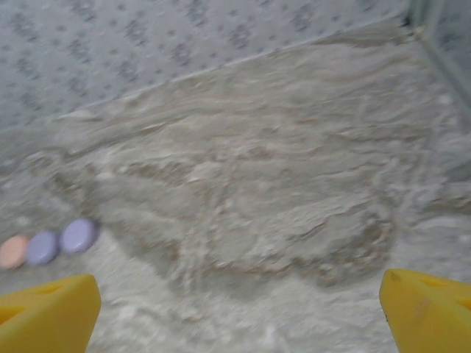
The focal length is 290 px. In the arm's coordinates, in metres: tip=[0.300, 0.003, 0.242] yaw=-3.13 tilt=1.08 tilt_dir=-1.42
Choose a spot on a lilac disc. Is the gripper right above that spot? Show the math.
Lilac disc: pixel (81, 233)
Going straight down, the gripper lands at: (302, 347)
Offset right in the image ≈ -0.281 m
Offset up in the image ≈ 0.146 m
Image right, in the arm's axes = (cos(yaw), sin(yaw)) = (cos(-3.13), sin(-3.13)) = (-1.000, -0.012)
Image up, in the arm's axes = (-sin(yaw), cos(yaw)) = (0.012, -1.000)
Move = offset right × image right + offset up × image up = -0.281 × (-1.000, -0.012) + 0.146 × (0.012, -1.000) = (0.283, -0.143) m
Target = tip + move = (0.300, 0.003) + (0.283, -0.143) = (0.583, -0.140) m
Length of the move = √(0.283² + (-0.143)²) = 0.317 m
Lined up (within 0.02 m)? 0.317 ≥ 0.02, so no
